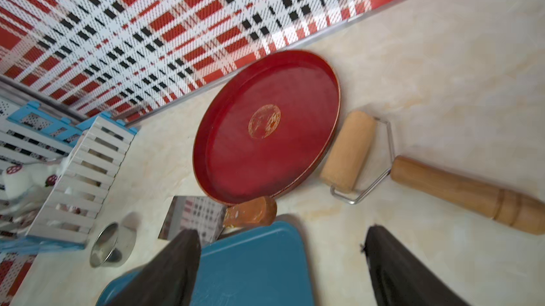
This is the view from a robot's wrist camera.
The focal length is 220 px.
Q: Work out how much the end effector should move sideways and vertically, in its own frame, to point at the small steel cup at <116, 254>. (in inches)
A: left: 11 in / down: 11 in
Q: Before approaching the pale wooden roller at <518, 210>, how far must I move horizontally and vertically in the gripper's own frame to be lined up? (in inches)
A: right: 8 in / down: 2 in
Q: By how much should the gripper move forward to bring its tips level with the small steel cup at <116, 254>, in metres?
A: 0.18 m
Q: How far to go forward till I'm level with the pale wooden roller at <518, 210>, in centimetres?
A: 6 cm
